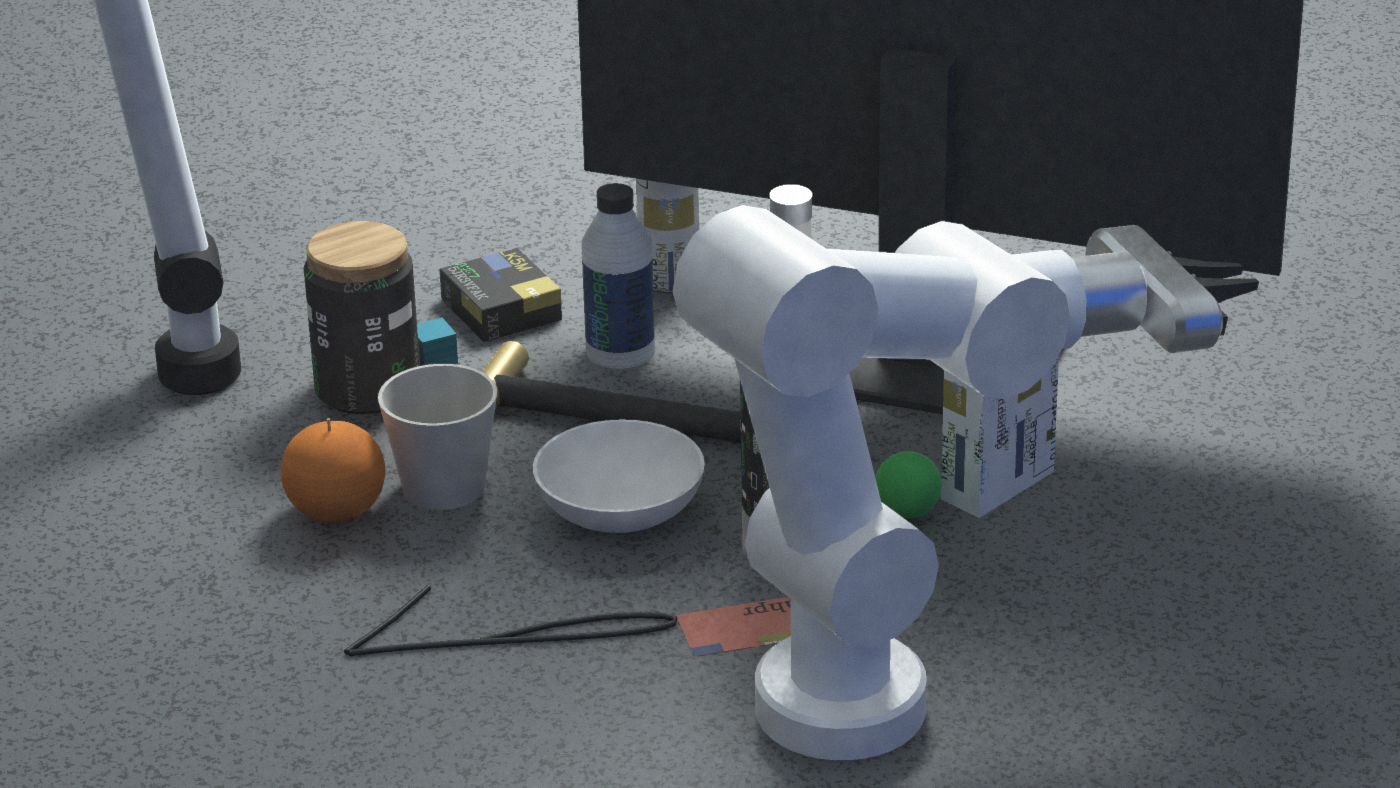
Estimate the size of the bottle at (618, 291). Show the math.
Actual size ≈ 15.7 cm
Edges: (614, 183), (621, 367)
Size in the image = √((621 - 614)² + (367 - 183)²) = 184 px
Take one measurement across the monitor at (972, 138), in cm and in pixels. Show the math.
Actual size ≈ 59.0 cm
Edges: (583, 138), (1291, 138)
Size in the image = 1291 - 583 = 708 px
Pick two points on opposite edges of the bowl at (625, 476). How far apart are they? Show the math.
Actual size ≈ 13.0 cm
Edges: (534, 476), (702, 476)
Size in the image = 702 - 534 = 168 px
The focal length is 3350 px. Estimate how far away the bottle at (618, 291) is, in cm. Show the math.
Depth = focal length · actual size / size in the image = 3350 · 15.7 / 184 = 285.8 cm
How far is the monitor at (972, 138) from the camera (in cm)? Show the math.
Depth = focal length · actual size / size in the image = 3350 · 59.0 / 708 = 279.2 cm
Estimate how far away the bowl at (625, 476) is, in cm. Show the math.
Depth = focal length · actual size / size in the image = 3350 · 13.0 / 168 = 259.2 cm
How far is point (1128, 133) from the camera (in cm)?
260.9
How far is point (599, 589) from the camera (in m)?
2.500
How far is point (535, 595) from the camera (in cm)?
249.4
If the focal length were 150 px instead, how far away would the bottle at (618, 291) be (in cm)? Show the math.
Depth = focal length · actual size / size in the image = 150 · 15.7 / 184 = 12.8 cm
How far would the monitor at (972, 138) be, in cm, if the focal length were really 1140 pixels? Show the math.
Depth = focal length · actual size / size in the image = 1140 · 59.0 / 708 = 95.0 cm
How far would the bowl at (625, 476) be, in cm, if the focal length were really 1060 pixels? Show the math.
Depth = focal length · actual size / size in the image = 1060 · 13.0 / 168 = 82.0 cm
